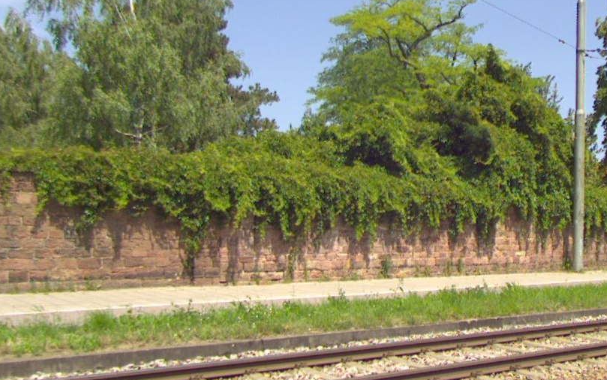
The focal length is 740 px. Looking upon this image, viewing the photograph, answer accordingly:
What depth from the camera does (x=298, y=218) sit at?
53.7 ft

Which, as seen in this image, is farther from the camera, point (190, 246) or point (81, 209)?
point (190, 246)

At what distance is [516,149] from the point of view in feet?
69.3

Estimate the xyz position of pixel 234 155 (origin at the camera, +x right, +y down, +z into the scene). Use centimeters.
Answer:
(-149, -72, 1672)

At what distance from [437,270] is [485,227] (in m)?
2.11

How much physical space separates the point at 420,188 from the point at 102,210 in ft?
26.2

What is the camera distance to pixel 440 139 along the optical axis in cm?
2127

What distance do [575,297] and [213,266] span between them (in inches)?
279

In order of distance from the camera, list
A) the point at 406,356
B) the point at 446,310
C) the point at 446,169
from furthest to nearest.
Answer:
the point at 446,169 → the point at 446,310 → the point at 406,356

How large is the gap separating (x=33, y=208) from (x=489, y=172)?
1199cm

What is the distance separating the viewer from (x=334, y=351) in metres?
8.71

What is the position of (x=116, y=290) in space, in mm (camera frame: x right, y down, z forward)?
(-3389, 1789, 14050)

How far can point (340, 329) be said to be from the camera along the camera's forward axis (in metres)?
9.84

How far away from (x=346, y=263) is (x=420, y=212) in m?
2.53

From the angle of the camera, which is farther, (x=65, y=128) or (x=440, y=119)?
(x=65, y=128)

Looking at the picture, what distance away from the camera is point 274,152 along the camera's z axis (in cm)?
1755

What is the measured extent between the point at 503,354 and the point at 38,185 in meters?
8.85

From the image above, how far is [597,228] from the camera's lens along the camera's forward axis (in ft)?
77.8

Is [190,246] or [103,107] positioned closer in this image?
[190,246]

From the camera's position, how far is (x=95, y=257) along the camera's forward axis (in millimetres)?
14090

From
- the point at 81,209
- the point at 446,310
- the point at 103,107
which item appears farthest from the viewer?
the point at 103,107

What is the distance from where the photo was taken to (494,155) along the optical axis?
66.3 ft

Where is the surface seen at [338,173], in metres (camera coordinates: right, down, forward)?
(0.83, -0.37, 17.19)
